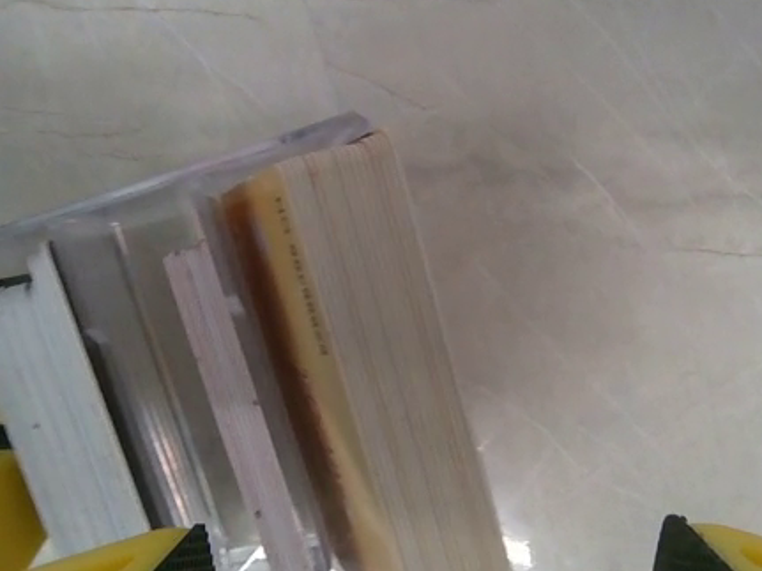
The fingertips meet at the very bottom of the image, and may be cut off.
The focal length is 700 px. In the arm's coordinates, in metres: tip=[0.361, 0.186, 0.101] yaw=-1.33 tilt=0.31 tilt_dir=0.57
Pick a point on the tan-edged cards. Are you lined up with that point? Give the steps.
Tan-edged cards: pixel (379, 405)
Going straight down, the gripper lands at: (440, 525)
Error right in the image ≈ -0.008 m
Error up in the image ≈ 0.018 m
Image right, in the arm's axes = (cos(yaw), sin(yaw)) = (cos(-1.33), sin(-1.33)) = (0.238, -0.971)
Image up, in the arm's axes = (-sin(yaw), cos(yaw)) = (0.971, 0.238)
Move = error right × image right + error up × image up = -0.008 × (0.238, -0.971) + 0.018 × (0.971, 0.238) = (0.016, 0.012) m
New position = tip + move = (0.361, 0.186) + (0.016, 0.012) = (0.377, 0.198) m
Length of the move = √(0.016² + 0.012²) = 0.02000 m
Lined up (within 0.02 m)? 0.02000 ≥ 0.02, so no
